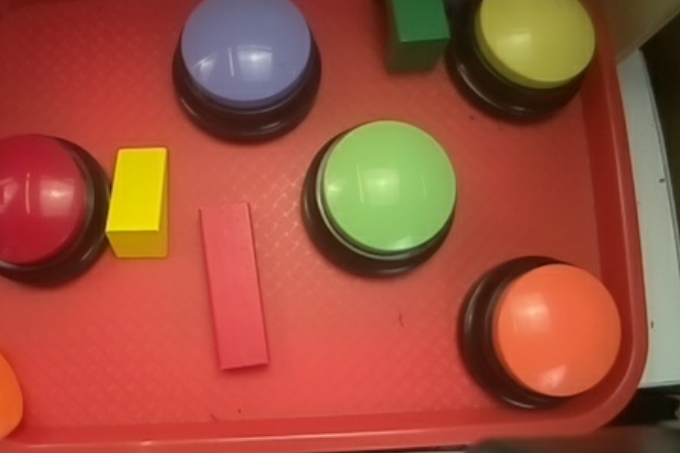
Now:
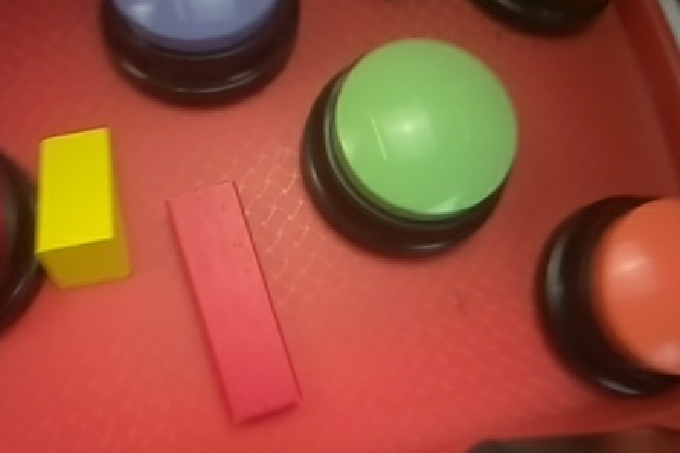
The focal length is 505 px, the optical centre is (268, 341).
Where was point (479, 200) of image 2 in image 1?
[417, 244]
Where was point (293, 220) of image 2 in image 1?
[288, 236]
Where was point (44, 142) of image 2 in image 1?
[120, 151]
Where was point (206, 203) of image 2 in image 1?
[226, 215]
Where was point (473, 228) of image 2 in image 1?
[416, 263]
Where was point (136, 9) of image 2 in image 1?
[200, 65]
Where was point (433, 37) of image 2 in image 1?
[421, 112]
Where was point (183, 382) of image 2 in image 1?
[190, 337]
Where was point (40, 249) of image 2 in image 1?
[106, 229]
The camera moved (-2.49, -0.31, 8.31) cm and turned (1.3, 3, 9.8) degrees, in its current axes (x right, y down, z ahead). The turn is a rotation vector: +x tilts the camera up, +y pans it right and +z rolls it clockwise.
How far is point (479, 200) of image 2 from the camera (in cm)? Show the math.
In image 1: (417, 244)
Lens distortion: small
Without the rotation = (417, 244) rotated by (-1.3, -3, -9.8) degrees = (371, 236)
Parallax in x = 371 - 479 = -108 px
Pixels from centre = 371 - 268 = 103 px
Depth = (focal length * move right - pixels from centre * move ahead) / parallax = (505 * (-2.49) - 103 * 8.31) / (-108) = (-1257.45 - 855.93) / (-108) = -2113.38 / (-108) = 19.6 cm
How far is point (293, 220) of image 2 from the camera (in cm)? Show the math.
In image 1: (288, 236)
Lens distortion: small
Without the rotation = (288, 236) rotated by (-1.3, -3, -9.8) degrees = (245, 248)
Parallax in x = 245 - 293 = -48 px
Pixels from centre = 245 - 268 = -23 px
Depth = (focal length * move right - pixels from centre * move ahead) / parallax = (505 * (-2.49) - (-23) * 8.31) / (-48) = (-1257.45 - (-191.13)) / (-48) = -1066.32 / (-48) = 22.2 cm
